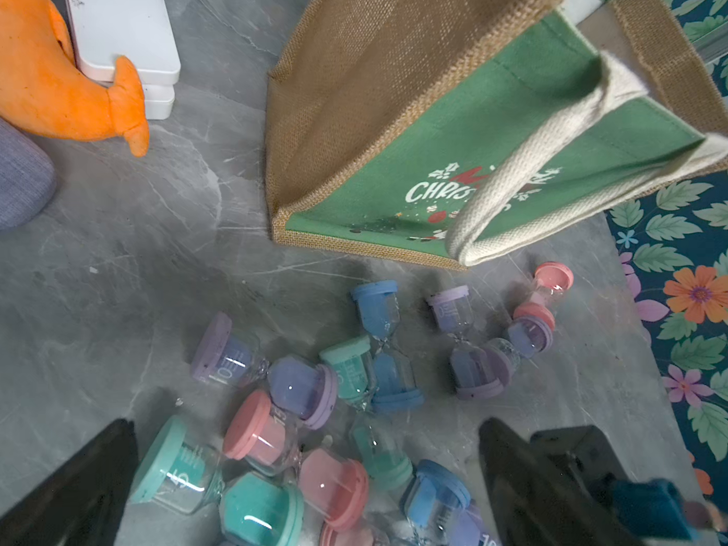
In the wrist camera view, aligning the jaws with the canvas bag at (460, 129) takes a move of 8 cm right and 5 cm up.
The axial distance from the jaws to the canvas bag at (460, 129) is 14 cm.
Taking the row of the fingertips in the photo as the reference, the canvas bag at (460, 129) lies above it.
